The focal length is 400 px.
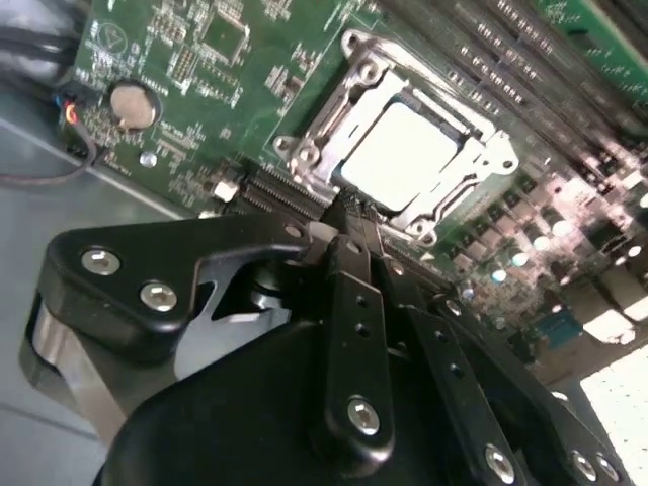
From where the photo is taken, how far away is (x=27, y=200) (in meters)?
0.169

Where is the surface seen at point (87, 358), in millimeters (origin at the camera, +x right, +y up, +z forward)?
(-39, -19, 66)

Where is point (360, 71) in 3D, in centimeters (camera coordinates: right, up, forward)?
(1.6, 7.0, 16.6)

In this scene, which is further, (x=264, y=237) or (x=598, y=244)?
(x=598, y=244)

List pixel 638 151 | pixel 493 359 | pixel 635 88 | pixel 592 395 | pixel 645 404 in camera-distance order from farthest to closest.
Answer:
pixel 592 395 → pixel 645 404 → pixel 638 151 → pixel 635 88 → pixel 493 359

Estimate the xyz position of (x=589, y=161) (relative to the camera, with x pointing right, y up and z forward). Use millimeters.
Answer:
(126, 37, 187)

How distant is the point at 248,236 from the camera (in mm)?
99

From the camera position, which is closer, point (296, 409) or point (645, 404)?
point (296, 409)

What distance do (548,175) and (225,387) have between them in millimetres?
191

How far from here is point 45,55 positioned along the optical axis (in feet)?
0.603

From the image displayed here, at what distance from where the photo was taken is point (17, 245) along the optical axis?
15.4 centimetres

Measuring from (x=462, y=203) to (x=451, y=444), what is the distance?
0.158 metres

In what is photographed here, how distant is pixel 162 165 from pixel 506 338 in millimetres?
237

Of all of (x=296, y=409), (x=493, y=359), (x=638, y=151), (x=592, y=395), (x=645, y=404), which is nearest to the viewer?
(x=296, y=409)

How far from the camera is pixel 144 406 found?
5.7cm

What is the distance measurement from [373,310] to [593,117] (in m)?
0.156

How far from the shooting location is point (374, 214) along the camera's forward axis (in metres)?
0.153

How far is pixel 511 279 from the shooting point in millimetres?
236

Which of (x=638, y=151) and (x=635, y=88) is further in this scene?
(x=638, y=151)

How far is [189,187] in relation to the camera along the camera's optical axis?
0.211 meters

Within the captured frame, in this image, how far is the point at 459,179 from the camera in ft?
0.636

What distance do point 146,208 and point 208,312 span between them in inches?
5.17

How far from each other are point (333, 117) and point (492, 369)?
0.406 feet
